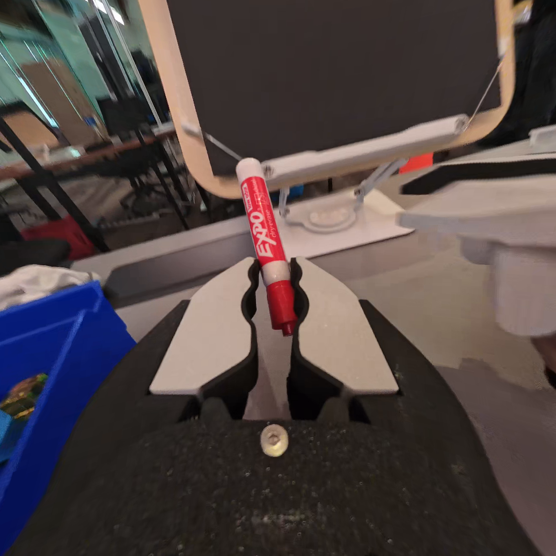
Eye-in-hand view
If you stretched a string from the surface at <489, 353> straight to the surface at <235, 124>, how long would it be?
29.7 centimetres
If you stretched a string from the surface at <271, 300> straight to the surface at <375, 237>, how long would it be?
26.0 centimetres
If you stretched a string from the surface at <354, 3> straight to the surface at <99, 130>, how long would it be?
589.3 centimetres
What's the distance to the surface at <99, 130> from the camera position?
433.5 centimetres
